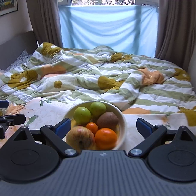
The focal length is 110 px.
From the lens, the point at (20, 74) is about 86cm away.
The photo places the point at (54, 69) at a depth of 87cm.
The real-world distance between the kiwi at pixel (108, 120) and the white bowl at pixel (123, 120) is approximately 4cm.
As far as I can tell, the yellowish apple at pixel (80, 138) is 24cm from the camera.
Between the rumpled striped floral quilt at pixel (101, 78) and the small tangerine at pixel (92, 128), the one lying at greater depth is the rumpled striped floral quilt.
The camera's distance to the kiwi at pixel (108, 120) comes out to 30cm.
